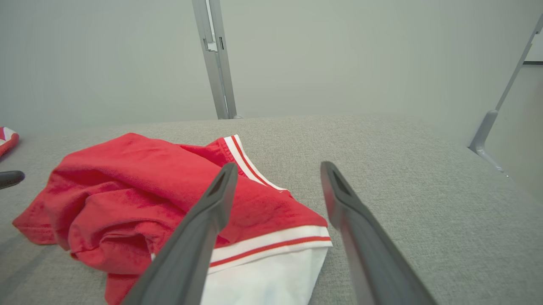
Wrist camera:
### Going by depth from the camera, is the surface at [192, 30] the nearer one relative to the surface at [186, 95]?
Yes

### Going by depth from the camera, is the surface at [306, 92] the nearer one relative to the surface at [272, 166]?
No

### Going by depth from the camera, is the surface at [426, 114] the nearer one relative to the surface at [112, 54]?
No

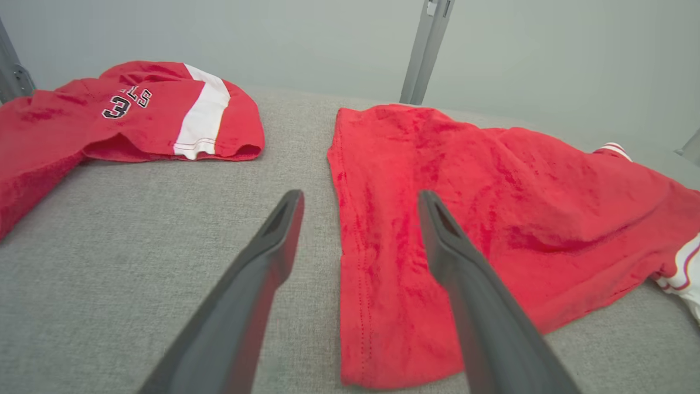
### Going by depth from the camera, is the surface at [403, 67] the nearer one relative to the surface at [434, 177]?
No

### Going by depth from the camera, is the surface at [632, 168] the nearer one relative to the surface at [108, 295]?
No

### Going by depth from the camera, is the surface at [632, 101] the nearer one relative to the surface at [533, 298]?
No

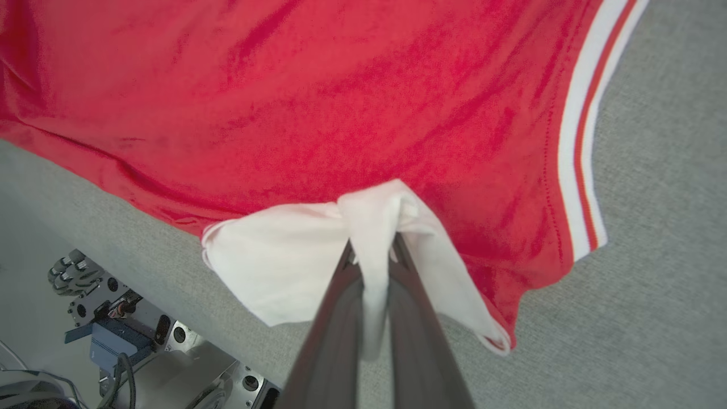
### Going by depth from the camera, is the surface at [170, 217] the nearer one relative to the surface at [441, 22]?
No

